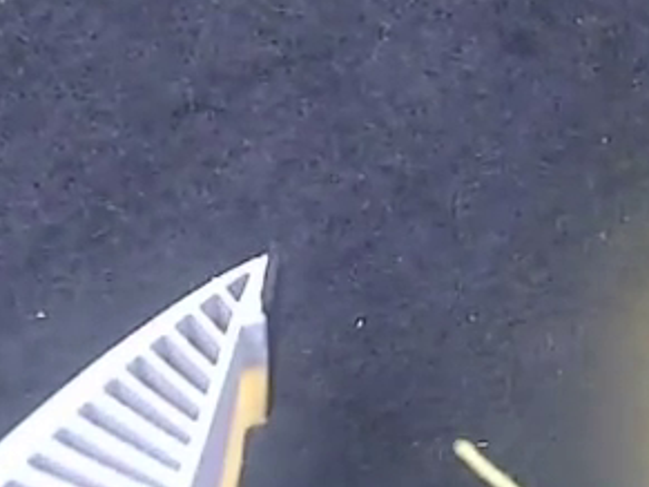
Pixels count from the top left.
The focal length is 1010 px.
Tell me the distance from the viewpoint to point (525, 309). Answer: 16.8 centimeters.
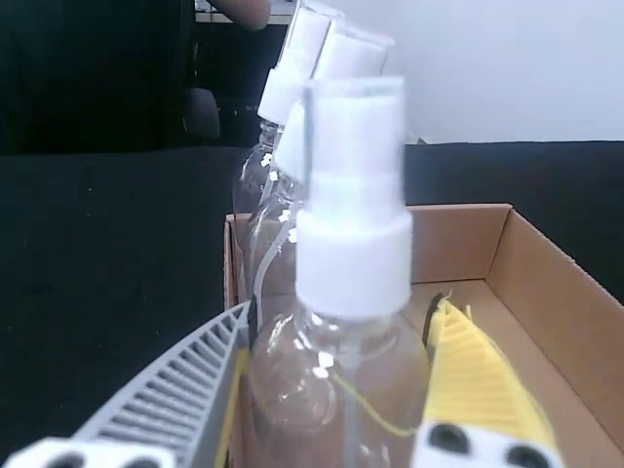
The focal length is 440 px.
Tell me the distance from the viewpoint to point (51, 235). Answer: 30.0 centimeters.
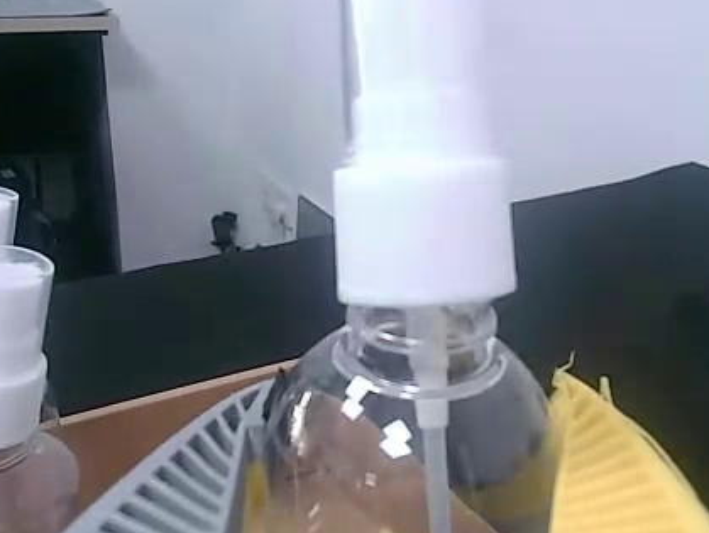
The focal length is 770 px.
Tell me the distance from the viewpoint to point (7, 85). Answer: 164.0 centimeters.
